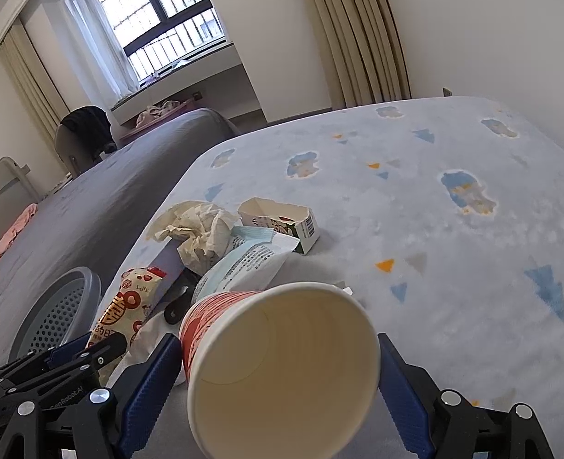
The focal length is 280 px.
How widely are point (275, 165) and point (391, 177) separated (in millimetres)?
191

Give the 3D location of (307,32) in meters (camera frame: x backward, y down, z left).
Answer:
(-1.540, -1.319, -0.171)

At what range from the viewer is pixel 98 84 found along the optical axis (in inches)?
81.31

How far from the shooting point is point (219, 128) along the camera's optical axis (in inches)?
44.86

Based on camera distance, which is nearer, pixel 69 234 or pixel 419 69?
pixel 69 234

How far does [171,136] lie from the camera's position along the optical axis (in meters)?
0.928

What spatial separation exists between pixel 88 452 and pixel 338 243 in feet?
0.805

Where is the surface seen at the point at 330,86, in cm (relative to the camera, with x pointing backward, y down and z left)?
(-169.7, -95.8, -31.8)

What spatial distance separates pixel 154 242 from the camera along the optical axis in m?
0.385

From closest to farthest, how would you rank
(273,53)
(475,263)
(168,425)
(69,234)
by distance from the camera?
(168,425) < (475,263) < (69,234) < (273,53)

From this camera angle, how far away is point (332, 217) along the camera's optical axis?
11.51 inches

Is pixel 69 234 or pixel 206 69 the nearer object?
pixel 69 234

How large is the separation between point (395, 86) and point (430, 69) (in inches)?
18.79

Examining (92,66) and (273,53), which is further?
(92,66)

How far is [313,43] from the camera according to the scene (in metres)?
1.586

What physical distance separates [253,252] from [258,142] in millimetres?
391

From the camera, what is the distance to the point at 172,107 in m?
2.168

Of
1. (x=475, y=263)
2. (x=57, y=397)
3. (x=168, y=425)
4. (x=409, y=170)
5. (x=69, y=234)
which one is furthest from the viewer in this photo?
(x=69, y=234)

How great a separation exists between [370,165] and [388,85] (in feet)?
5.192

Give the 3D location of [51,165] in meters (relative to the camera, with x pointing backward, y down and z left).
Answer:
(-2.179, -0.778, 2.380)

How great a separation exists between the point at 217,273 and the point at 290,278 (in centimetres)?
6.4

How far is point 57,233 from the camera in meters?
0.610

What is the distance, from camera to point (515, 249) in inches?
7.20
